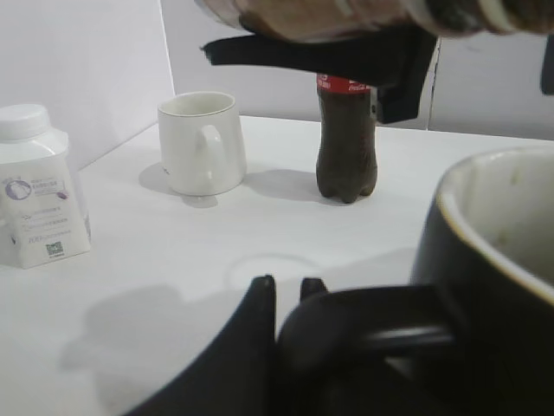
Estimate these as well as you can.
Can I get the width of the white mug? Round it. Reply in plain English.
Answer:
Close to 9 centimeters.
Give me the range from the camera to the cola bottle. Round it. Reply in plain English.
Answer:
I'd estimate 39 centimeters.
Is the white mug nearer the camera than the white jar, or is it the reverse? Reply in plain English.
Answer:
That's the white jar.
